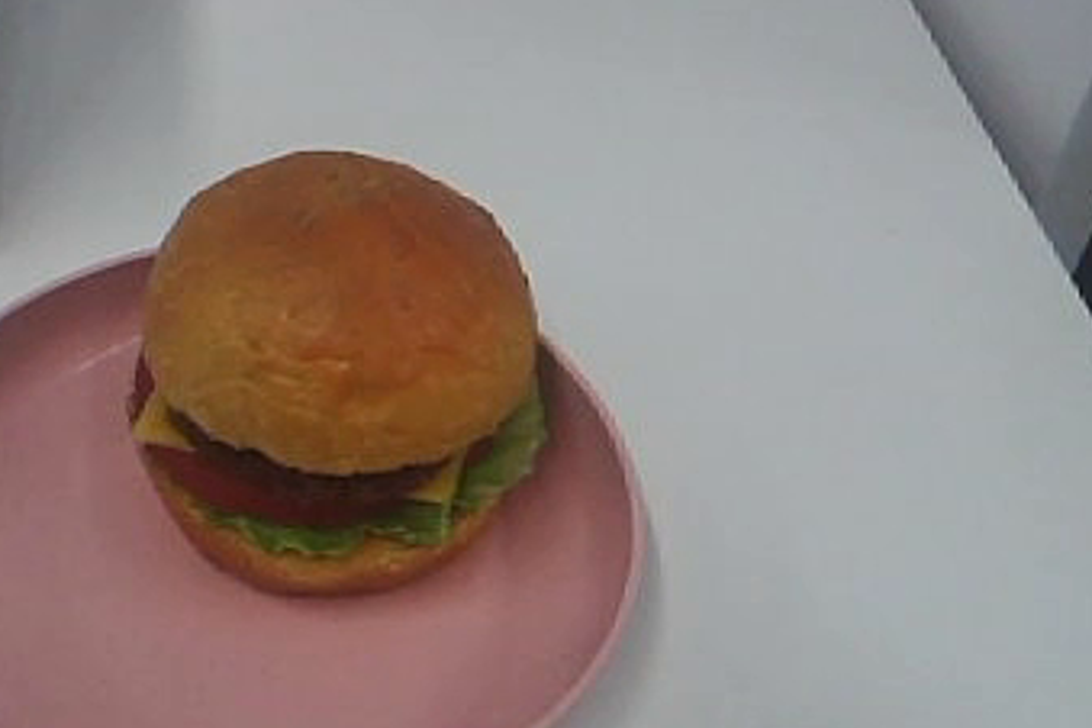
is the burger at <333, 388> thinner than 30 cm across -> Yes
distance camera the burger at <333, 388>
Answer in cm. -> 38.7
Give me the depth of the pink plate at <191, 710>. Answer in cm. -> 41.7
